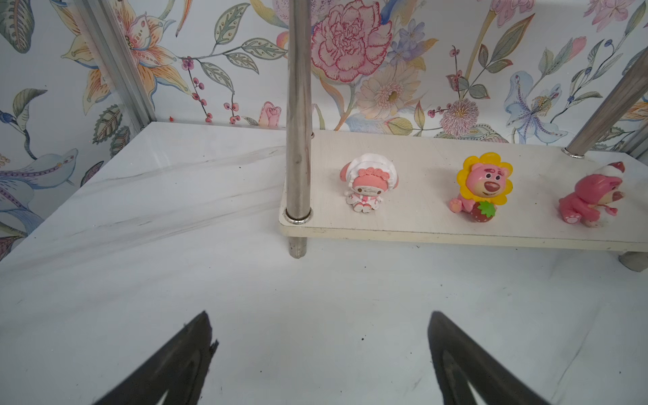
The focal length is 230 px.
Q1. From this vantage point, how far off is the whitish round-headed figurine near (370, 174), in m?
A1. I'd estimate 0.219 m.

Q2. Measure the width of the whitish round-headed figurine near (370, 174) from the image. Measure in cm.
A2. Maybe 6.0 cm.

